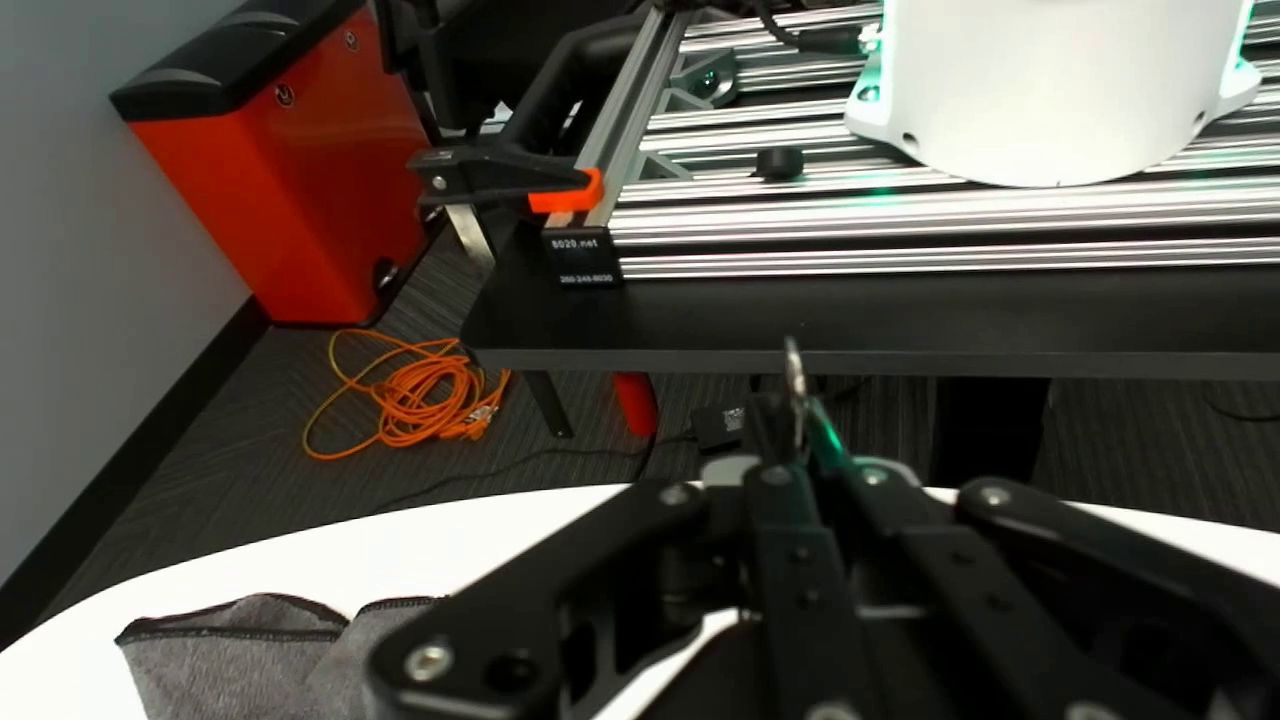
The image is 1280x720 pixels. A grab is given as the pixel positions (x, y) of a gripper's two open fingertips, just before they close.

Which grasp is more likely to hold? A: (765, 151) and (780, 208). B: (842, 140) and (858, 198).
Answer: A

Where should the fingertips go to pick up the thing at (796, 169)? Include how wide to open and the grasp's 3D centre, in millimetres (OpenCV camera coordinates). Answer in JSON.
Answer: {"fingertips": [[726, 182], [835, 172]], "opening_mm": 55, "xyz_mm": [69, -96, 379]}

